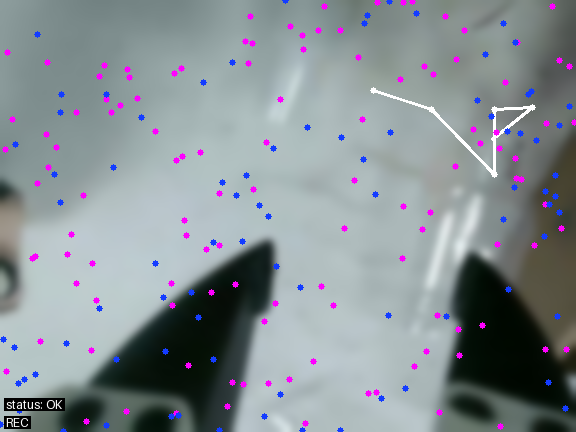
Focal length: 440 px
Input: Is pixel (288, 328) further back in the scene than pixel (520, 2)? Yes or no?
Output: Yes
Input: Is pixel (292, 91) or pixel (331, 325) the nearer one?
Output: Pixel (292, 91), I think.
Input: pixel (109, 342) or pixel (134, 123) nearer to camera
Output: Pretty sure it's pixel (134, 123).
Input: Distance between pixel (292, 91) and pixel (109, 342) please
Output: That's roughly 16.1 cm.
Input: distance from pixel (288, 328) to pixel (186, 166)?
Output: Roughly 9.3 cm.
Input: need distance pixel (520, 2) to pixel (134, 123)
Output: That's roughly 15.0 cm.
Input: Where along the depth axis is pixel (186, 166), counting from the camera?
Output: Around 18.5 cm.
